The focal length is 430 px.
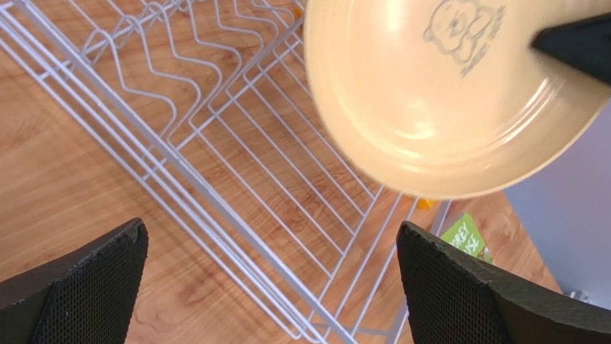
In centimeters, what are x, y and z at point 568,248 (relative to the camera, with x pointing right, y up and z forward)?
(44.2, -13.0, 75.5)

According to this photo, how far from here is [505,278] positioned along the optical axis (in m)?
0.100

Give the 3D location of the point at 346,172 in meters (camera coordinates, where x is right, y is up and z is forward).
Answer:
(0.047, -0.001, 0.519)

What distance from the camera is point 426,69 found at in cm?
26.6

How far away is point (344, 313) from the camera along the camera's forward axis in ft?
1.456

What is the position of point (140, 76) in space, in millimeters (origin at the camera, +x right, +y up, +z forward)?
(-157, 91, 397)

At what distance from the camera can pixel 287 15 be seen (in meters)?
0.555

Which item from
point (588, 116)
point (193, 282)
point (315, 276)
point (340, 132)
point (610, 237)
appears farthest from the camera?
point (610, 237)

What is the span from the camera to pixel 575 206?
0.721m

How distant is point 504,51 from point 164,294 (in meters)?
0.302

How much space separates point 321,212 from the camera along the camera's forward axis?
0.474 meters

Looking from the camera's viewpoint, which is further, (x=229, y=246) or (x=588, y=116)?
(x=229, y=246)

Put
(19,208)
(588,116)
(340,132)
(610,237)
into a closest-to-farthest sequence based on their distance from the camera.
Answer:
(340,132), (588,116), (19,208), (610,237)

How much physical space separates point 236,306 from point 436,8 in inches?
11.05

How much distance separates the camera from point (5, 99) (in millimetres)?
317

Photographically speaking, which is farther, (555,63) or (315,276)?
(315,276)

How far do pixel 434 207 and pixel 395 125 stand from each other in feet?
1.186

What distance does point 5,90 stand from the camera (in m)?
0.319

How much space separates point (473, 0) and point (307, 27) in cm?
10.9

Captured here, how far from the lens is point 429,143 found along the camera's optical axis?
277 mm

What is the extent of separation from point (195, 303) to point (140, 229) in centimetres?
23.8

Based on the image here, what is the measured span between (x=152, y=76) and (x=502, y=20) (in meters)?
0.299

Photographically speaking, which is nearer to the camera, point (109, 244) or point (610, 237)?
point (109, 244)
